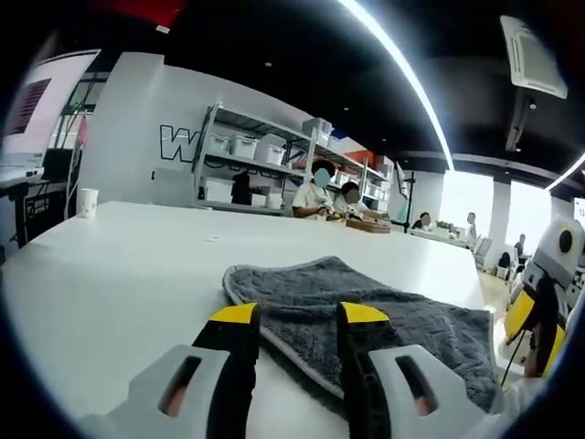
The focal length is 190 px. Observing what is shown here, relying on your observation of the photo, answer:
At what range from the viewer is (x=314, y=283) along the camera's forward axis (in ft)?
0.881

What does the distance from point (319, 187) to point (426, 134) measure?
3.367 meters

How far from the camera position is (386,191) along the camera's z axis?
466.9 centimetres

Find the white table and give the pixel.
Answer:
(119, 265)

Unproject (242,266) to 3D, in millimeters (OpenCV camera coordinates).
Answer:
(-70, 63, 245)

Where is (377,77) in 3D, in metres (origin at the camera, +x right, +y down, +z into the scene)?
(1.173, -2.047, 2.039)

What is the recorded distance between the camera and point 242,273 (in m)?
0.233

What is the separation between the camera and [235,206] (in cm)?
229.1

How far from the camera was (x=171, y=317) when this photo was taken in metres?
0.149

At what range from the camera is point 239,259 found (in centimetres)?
37.0

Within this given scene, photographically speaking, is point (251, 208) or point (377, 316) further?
point (251, 208)

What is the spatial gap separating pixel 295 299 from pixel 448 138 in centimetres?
477.4

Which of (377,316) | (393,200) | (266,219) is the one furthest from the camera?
(393,200)

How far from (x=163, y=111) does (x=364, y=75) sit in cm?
285.6

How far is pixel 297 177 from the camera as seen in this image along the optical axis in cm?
315.8

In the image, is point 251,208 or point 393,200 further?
point 393,200

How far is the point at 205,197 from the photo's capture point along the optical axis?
7.080 ft

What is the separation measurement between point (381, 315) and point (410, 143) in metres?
5.128
